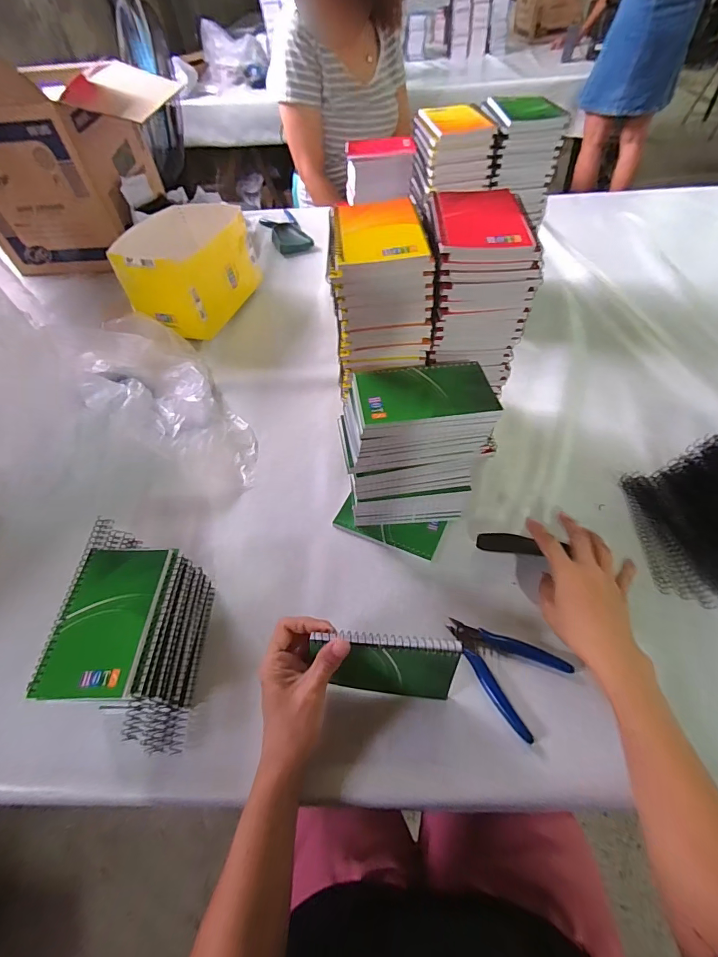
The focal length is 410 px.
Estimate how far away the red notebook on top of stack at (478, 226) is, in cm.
40.2
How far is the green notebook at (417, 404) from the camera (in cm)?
40.9
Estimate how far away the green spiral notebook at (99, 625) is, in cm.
37.1
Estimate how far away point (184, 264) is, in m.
0.712
